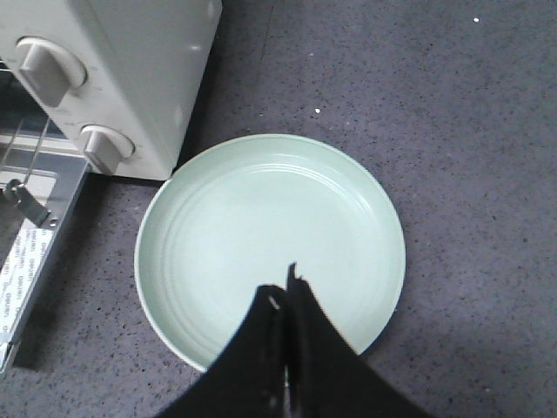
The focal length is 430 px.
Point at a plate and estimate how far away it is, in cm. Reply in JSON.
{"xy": [262, 204], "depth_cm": 35.5}
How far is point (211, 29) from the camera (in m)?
0.393
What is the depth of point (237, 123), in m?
0.400
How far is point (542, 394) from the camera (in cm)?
28.5
